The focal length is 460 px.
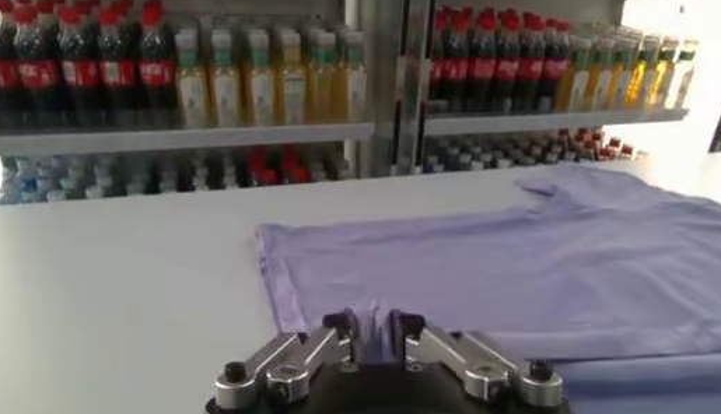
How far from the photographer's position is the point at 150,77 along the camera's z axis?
3.062 feet

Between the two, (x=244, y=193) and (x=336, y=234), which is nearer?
(x=336, y=234)

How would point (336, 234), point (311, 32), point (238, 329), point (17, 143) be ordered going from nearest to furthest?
point (238, 329), point (336, 234), point (17, 143), point (311, 32)

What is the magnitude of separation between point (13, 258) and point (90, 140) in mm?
623

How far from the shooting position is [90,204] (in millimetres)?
478

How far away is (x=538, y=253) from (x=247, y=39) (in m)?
0.798

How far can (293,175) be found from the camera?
1.118 meters

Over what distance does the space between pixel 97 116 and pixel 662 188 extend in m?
1.008

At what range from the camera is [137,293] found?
0.350 metres

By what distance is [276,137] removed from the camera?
3.415 ft

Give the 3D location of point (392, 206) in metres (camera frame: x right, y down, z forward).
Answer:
(0.035, -0.001, 0.516)

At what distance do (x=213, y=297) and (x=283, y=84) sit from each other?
75.2 cm

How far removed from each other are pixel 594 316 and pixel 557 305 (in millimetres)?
26

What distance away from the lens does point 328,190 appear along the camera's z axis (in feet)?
1.789

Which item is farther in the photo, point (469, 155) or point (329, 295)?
point (469, 155)

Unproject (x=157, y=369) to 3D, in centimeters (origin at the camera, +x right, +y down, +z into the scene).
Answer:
(-12.7, 10.2, 28.2)

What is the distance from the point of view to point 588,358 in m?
0.300

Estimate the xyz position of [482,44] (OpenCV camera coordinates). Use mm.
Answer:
(296, -397, 1137)

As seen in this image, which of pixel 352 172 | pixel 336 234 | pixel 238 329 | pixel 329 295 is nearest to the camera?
pixel 238 329

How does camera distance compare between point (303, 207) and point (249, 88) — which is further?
point (249, 88)

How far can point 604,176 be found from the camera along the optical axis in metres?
0.622

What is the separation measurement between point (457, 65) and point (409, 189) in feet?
2.228

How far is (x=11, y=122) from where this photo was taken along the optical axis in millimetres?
891
